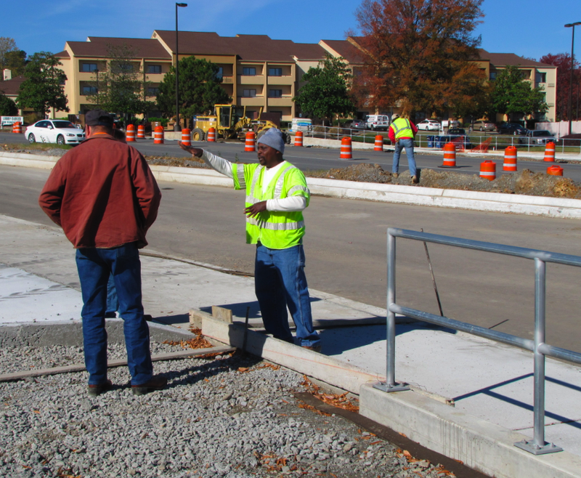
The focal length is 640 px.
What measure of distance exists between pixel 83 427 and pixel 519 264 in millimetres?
6563

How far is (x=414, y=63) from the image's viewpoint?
43.8 m

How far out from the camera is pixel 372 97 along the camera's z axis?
46.0m

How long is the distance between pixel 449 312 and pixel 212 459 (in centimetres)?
378

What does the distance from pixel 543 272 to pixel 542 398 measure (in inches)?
24.2

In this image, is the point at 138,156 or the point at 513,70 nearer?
the point at 138,156

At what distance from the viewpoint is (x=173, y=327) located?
17.7ft

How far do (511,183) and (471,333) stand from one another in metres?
12.2

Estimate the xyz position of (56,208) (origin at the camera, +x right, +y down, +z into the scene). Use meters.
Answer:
(-1.45, -0.19, 3.99)

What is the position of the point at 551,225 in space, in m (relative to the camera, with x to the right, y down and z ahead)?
(4.74, -0.24, 11.69)

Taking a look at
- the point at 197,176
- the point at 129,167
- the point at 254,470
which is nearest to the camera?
the point at 254,470

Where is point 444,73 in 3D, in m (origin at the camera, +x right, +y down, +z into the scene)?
(10.62, -11.47, 44.50)

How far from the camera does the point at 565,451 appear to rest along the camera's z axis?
10.1 ft

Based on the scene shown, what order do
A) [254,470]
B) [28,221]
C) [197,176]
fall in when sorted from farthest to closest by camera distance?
[197,176], [28,221], [254,470]

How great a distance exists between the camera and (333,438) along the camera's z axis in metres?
3.54

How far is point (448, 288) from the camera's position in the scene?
24.3 ft

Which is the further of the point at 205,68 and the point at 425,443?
the point at 205,68

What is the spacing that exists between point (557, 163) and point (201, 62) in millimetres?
49537

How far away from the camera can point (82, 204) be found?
3.92 m

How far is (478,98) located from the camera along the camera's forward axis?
4478cm

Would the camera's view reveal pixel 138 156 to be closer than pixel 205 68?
Yes

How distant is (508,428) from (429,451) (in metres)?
0.53

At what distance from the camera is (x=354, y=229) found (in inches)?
450
